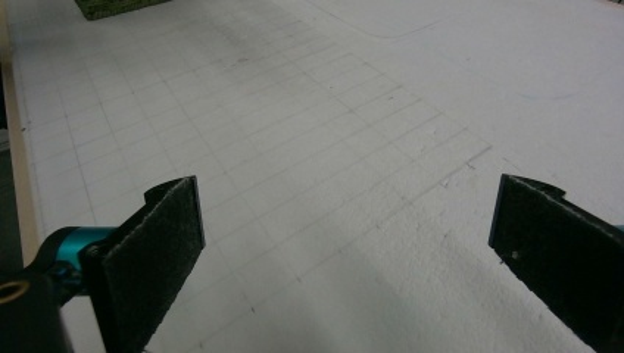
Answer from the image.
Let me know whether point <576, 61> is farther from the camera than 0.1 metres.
Yep
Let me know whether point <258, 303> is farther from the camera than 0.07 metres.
Yep
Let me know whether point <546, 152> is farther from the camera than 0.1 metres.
Yep
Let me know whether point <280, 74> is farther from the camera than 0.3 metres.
Nope
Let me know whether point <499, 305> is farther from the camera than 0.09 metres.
Yep
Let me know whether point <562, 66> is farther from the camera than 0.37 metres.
Nope
